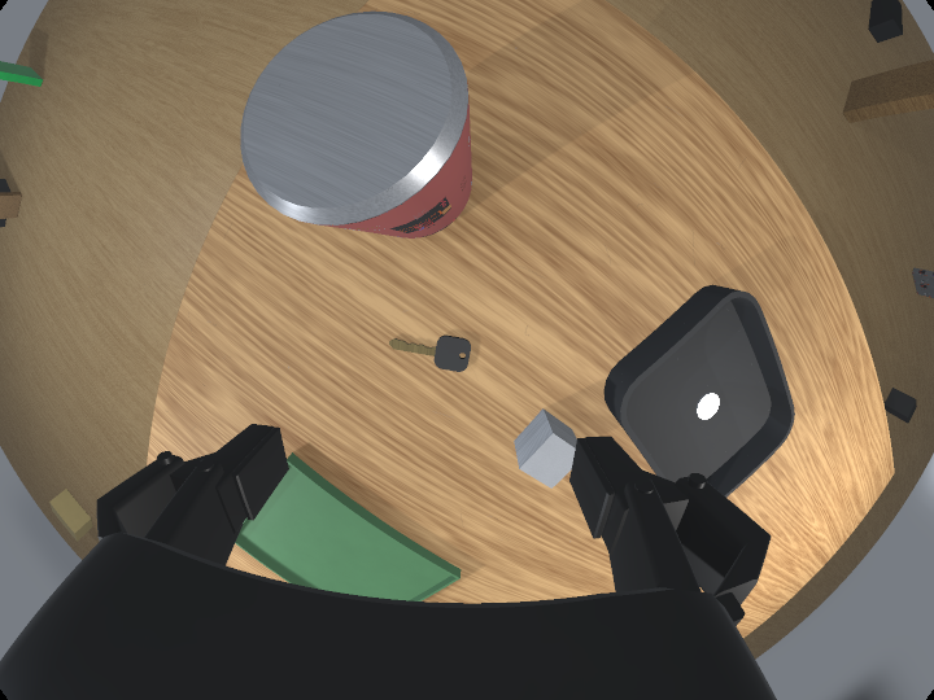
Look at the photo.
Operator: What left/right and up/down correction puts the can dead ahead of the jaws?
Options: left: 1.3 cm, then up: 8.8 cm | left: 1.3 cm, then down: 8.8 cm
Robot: left: 1.3 cm, then up: 8.8 cm
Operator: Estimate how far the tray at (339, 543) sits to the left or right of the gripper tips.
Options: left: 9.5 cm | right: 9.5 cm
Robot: left: 9.5 cm
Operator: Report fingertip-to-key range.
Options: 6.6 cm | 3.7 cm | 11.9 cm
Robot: 11.9 cm
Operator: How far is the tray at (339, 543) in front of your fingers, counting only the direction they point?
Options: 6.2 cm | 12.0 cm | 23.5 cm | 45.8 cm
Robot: 12.0 cm
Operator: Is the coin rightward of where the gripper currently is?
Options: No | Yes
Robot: Yes
